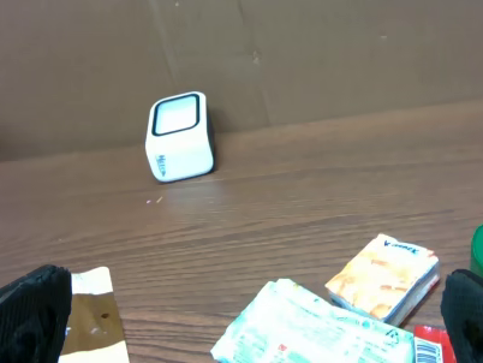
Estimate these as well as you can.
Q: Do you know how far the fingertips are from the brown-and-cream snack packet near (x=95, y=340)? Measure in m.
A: Approximately 0.292 m
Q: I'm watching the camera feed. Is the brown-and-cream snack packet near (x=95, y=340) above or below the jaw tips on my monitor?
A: Below
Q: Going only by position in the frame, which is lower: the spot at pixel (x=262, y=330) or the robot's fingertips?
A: The spot at pixel (x=262, y=330)
